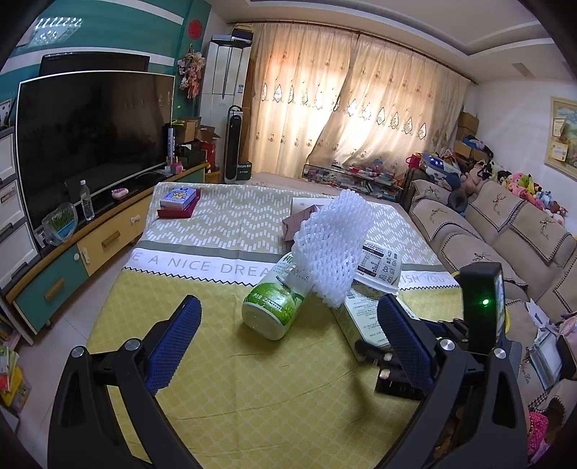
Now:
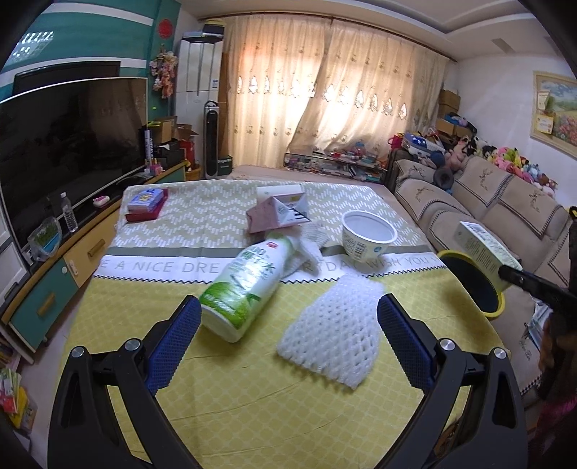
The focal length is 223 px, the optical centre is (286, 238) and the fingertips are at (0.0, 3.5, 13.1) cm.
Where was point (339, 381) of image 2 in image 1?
[369, 382]
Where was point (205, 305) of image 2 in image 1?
[253, 303]
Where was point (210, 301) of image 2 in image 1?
[258, 299]
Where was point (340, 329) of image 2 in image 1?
[369, 336]
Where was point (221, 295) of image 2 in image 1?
[269, 294]
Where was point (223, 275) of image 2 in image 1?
[268, 277]
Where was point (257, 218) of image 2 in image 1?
[293, 227]
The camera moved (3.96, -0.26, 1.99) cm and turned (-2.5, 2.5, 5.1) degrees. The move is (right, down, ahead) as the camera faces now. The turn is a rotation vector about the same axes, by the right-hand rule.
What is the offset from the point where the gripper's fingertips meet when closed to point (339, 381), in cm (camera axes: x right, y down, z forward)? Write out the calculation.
Match in image 1: (369, 382)
Lens distortion: too large to triangulate
Depth ≈ 16.6 cm
Right of the camera ≈ 4.8 cm
Down from the camera ≈ 13.0 cm
From the fingertips = (right, down, depth) - fingertips = (4.8, 13.0, 16.6) - (0.0, 3.5, 13.1) = (4.8, 9.5, 3.5) cm
Between the fingers? no
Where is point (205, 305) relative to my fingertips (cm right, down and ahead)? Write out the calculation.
Match in image 1: (253, 303)
Lens distortion: too large to triangulate
Depth ≈ 17.9 cm
Right of the camera ≈ -7.1 cm
Down from the camera ≈ 5.9 cm
From the fingertips = (right, down, depth) - fingertips = (-7.1, 5.9, 17.9) - (0.0, 3.5, 13.1) = (-7.1, 2.4, 4.8) cm
Between the fingers? no
